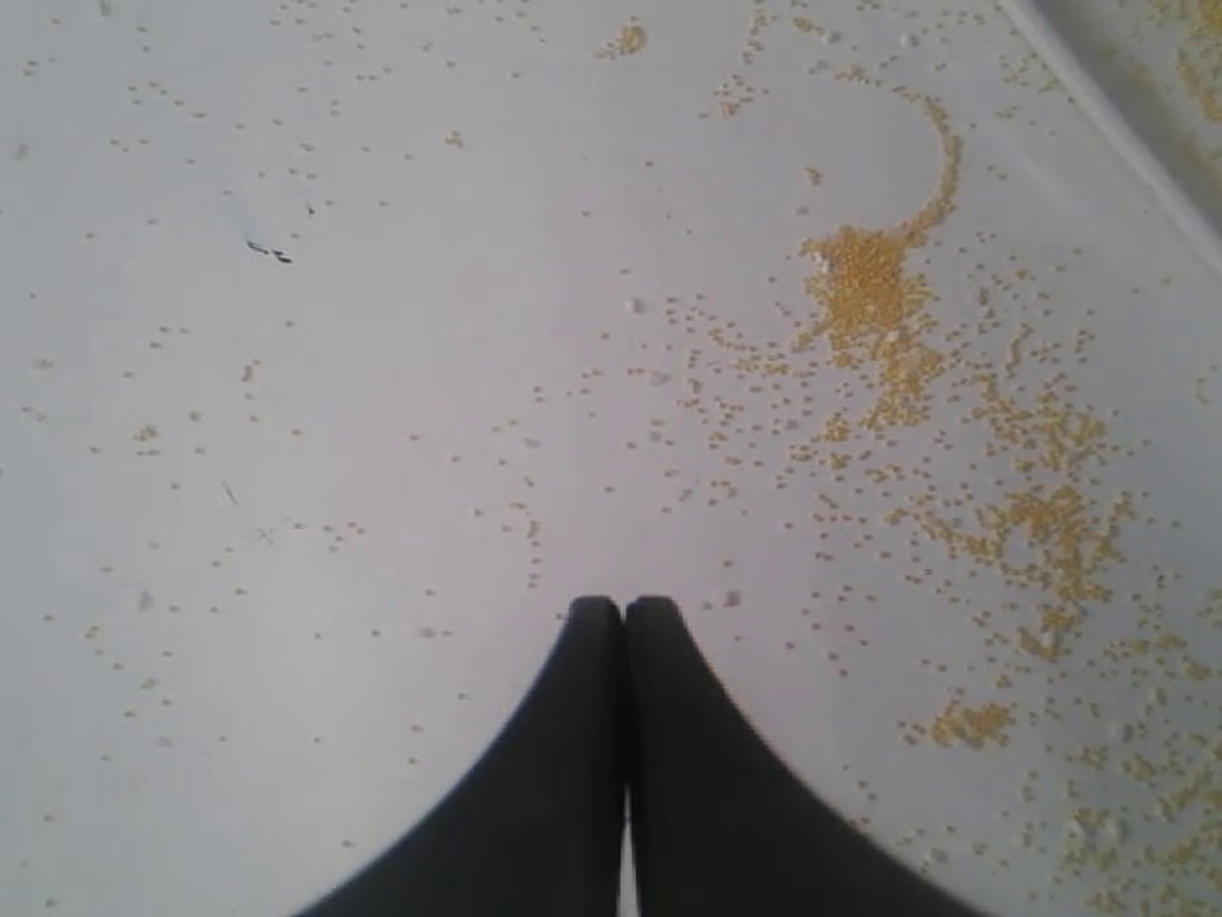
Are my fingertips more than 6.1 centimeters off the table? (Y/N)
Y
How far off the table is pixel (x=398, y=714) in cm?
0 centimeters
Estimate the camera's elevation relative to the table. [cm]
25 centimeters
